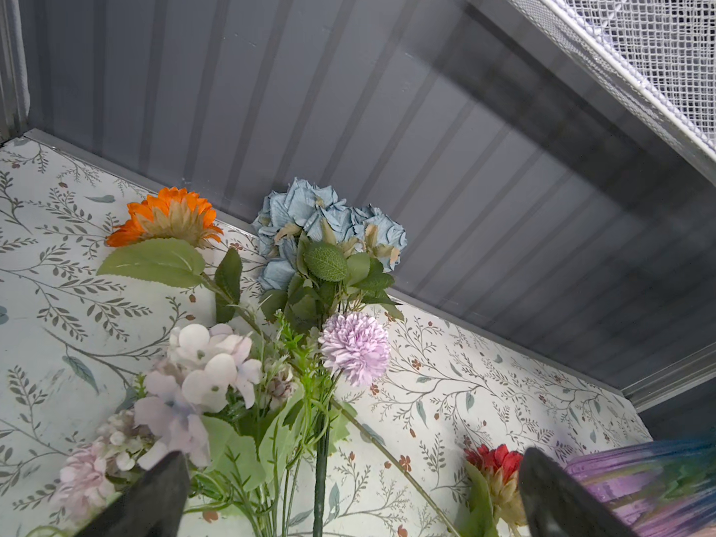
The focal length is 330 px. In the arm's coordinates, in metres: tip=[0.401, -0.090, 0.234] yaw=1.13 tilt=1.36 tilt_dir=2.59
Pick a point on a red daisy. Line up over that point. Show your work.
Red daisy: at (493, 461)
Spot straight below the gripper: below the image
Gap right in the image ≈ 0.263 m
Gap up in the image ≈ 0.113 m
Image right, in the arm's axes = (cos(yaw), sin(yaw)) = (cos(1.13), sin(1.13)) = (0.427, 0.904)
Image up, in the arm's axes = (-sin(yaw), cos(yaw)) = (-0.904, 0.427)
Move = gap right × image right + gap up × image up = 0.263 × (0.427, 0.904) + 0.113 × (-0.904, 0.427) = (0.010, 0.286) m
Goal = tip + move = (0.401, -0.090) + (0.010, 0.286) = (0.411, 0.196) m
Distance to move = √(0.010² + 0.286²) = 0.286 m
Lined up before moving (within 0.02 m)? 0.286 ≥ 0.02, so no
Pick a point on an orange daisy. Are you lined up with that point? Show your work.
Orange daisy: at (169, 216)
Spot straight below the gripper: below the image
Gap right in the image ≈ -0.124 m
Gap up in the image ≈ 0.252 m
Image right, in the arm's axes = (cos(yaw), sin(yaw)) = (cos(1.13), sin(1.13)) = (0.427, 0.904)
Image up, in the arm's axes = (-sin(yaw), cos(yaw)) = (-0.904, 0.427)
Move = gap right × image right + gap up × image up = -0.124 × (0.427, 0.904) + 0.252 × (-0.904, 0.427) = (-0.281, -0.004) m
Goal = tip + move = (0.401, -0.090) + (-0.281, -0.004) = (0.120, -0.094) m
Distance to move = √((-0.281)² + (-0.004)²) = 0.281 m
Lined up (within 0.02 m)? 0.281 ≥ 0.02, so no
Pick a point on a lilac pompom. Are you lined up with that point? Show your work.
Lilac pompom: at (354, 348)
Spot straight below the gripper: below the image
Gap right in the image ≈ 0.056 m
Gap up in the image ≈ 0.128 m
Image right, in the arm's axes = (cos(yaw), sin(yaw)) = (cos(1.13), sin(1.13)) = (0.427, 0.904)
Image up, in the arm's axes = (-sin(yaw), cos(yaw)) = (-0.904, 0.427)
Move = gap right × image right + gap up × image up = 0.056 × (0.427, 0.904) + 0.128 × (-0.904, 0.427) = (-0.092, 0.105) m
Goal = tip + move = (0.401, -0.090) + (-0.092, 0.105) = (0.309, 0.015) m
Distance to move = √((-0.092)² + 0.105²) = 0.140 m
Lined up (within 0.02 m)? 0.140 ≥ 0.02, so no
